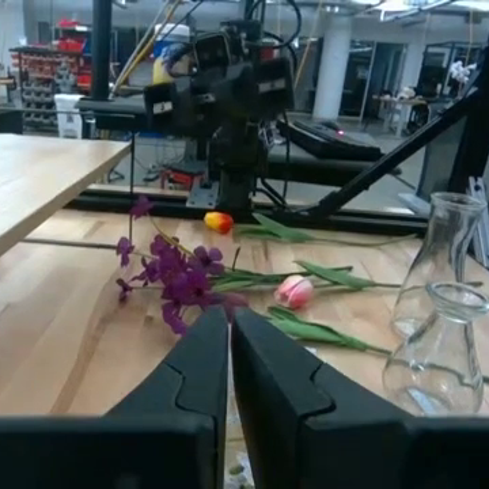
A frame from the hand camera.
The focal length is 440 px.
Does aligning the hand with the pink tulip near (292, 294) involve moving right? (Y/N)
Y.

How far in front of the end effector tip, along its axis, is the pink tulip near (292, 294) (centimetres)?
About 33.5 centimetres.

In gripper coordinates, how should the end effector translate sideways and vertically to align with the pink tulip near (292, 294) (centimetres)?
Right 10.0 centimetres and down 15.3 centimetres.

